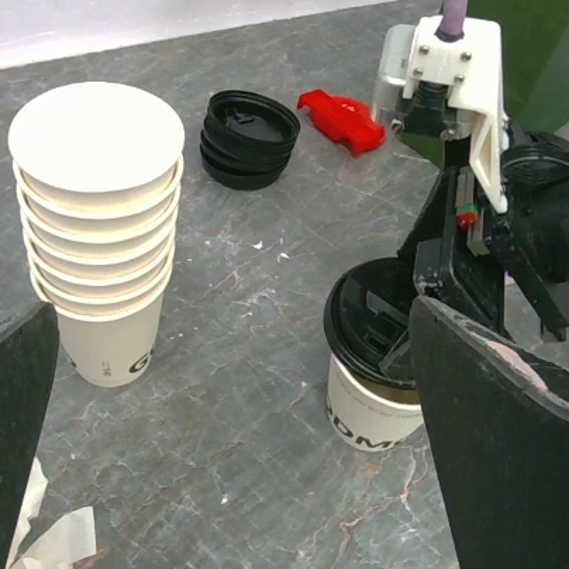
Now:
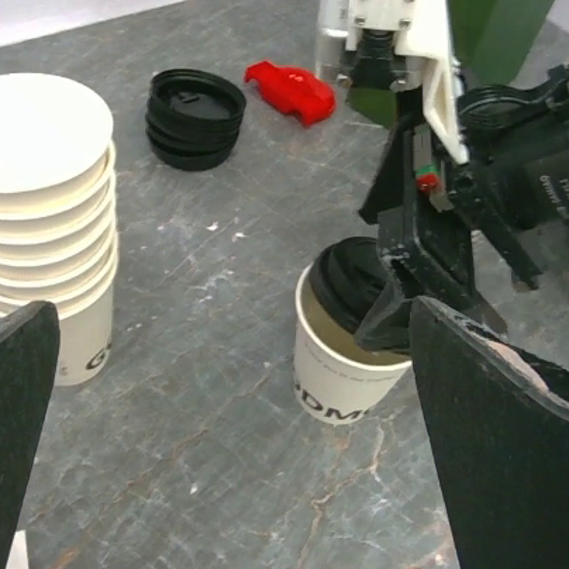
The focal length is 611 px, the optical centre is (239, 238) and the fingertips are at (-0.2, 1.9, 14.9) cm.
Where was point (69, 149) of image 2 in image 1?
[141, 156]
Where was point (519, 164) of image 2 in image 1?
[556, 218]
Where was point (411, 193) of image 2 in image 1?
[451, 227]
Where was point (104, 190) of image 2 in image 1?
[170, 199]
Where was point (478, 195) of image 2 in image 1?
[513, 243]
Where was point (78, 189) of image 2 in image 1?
[145, 195]
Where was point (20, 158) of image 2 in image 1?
[96, 160]
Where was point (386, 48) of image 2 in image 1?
[440, 100]
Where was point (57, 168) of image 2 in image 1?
[129, 173]
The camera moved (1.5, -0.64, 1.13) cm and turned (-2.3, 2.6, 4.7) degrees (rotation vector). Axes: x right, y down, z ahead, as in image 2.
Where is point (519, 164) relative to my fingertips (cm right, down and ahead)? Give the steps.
Same point in image 1: (556, 218)
Lens distortion: small
With the camera's turn undone = (556, 218) rotated by (2.3, -2.6, -4.7) degrees = (519, 170)
Parallax in y = 170 - 164 = 6 px, too small to triangulate
Estimated depth ≈ 24.0 cm
Right of the camera = (x - centre x) * depth / focal length = (519 - 239) * 24.0 / 611 = 11.0 cm
Down from the camera = (y - centre y) * depth / focal length = (164 - 238) * 24.0 / 611 = -2.9 cm
Offset = (right, down, depth) - fingertips = (11.0, -2.9, 24.0) - (-0.2, 1.9, 14.9) = (11.2, -4.8, 9.1) cm
Would closing now pinch that exact spot? no
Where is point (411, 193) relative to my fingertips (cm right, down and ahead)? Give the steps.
Same point in image 1: (451, 227)
Lens distortion: small
With the camera's turn undone = (451, 227) rotated by (2.3, -2.6, -4.7) degrees = (418, 187)
Parallax in x = 418 - 411 = 7 px, too small to triangulate
Estimated depth ≈ 23.1 cm
Right of the camera = (x - centre x) * depth / focal length = (411 - 239) * 23.1 / 611 = 6.5 cm
Down from the camera = (y - centre y) * depth / focal length = (193 - 238) * 23.1 / 611 = -1.7 cm
Offset = (right, down, depth) - fingertips = (6.5, -1.7, 23.1) - (-0.2, 1.9, 14.9) = (6.7, -3.6, 8.2) cm
Would closing now pinch that exact spot? no
